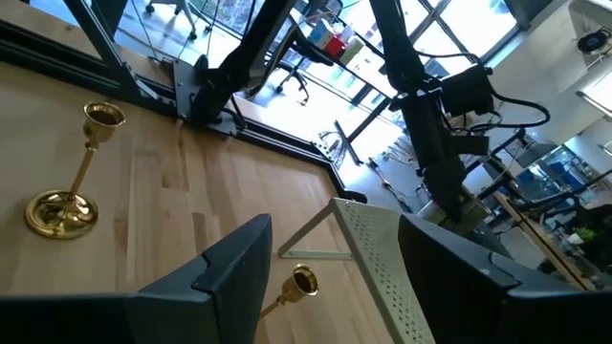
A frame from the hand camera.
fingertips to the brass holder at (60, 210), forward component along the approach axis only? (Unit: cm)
20.6 centimeters
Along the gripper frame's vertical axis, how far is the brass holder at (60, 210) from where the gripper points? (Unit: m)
down 0.105 meters
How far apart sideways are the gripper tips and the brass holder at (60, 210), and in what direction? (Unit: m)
left 0.291 meters
